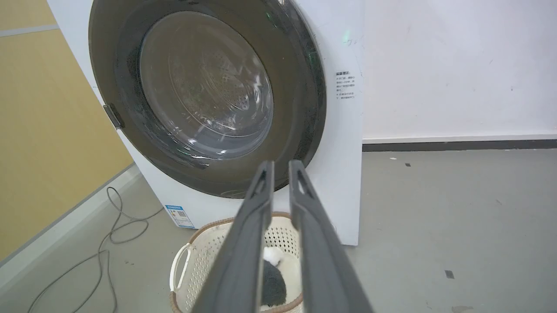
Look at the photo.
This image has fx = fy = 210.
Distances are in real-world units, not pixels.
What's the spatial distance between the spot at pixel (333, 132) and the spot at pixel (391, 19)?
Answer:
approx. 0.571m
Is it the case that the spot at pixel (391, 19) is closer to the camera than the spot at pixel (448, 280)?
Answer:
no
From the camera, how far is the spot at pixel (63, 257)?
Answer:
approx. 0.786m
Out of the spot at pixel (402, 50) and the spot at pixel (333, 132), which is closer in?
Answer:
the spot at pixel (333, 132)
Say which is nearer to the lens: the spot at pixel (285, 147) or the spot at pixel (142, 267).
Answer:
the spot at pixel (285, 147)
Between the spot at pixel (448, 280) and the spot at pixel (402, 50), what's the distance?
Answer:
approx. 0.718m
